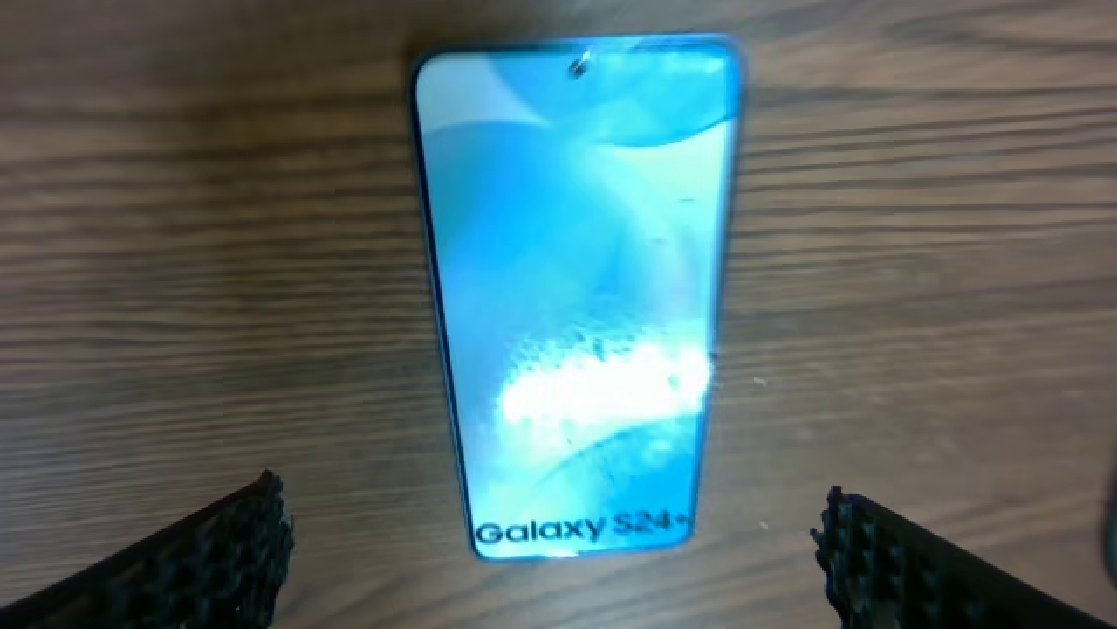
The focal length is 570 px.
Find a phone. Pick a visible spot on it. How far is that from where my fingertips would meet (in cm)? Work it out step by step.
Where the fingertips would meet: pixel (554, 516), depth ≈ 9.5 cm
Phone: pixel (576, 131), depth ≈ 12.7 cm
Ahead = object depth - fingertip depth = 12.7 - 9.5 = 3.2 cm
Right of the fingertips ≈ 0.5 cm
Down from the fingertips ≈ -7.5 cm
Distance = √(ahead² + right² + down²) = √(3.2² + 0.5² + (-7.5)²) = 8.2 cm
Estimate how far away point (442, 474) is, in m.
0.184
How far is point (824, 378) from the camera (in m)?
0.179
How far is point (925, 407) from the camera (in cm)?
18.8
